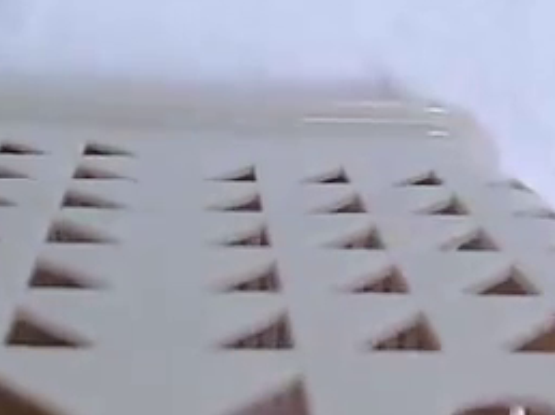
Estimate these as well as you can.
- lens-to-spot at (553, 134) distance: 213 millimetres.
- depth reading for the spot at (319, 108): 211 millimetres.
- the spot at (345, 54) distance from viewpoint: 208 millimetres.
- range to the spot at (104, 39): 206 millimetres.
